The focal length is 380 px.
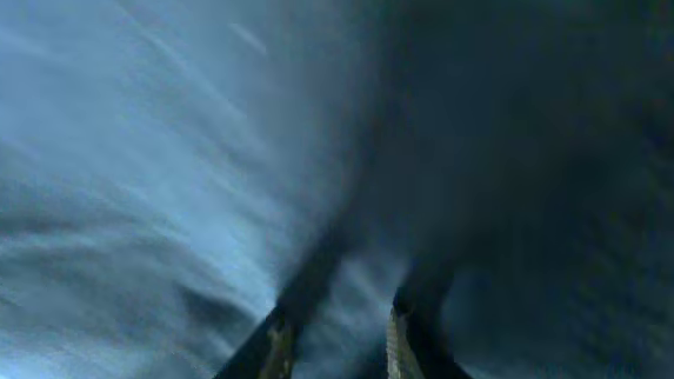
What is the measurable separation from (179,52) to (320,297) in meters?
0.07

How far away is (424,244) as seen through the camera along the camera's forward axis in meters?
0.09

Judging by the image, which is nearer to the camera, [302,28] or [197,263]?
[302,28]

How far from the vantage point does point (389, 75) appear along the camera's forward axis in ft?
0.26

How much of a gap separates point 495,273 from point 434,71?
49 millimetres

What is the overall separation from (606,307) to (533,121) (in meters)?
0.05

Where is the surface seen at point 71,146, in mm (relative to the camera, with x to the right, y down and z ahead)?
(-67, -11, 96)

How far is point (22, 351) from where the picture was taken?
0.11 meters

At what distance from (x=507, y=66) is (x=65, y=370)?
0.15 m

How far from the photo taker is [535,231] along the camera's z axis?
0.278 feet

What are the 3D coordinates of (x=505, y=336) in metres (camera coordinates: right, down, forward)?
(0.043, 0.037, 0.095)

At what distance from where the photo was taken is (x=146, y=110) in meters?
0.09

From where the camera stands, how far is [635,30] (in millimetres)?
68

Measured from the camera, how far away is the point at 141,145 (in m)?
0.09

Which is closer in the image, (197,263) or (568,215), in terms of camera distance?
(568,215)

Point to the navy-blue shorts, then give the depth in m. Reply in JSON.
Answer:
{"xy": [142, 163], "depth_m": 0.096}

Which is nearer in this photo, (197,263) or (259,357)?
(259,357)

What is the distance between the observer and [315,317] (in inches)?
4.02
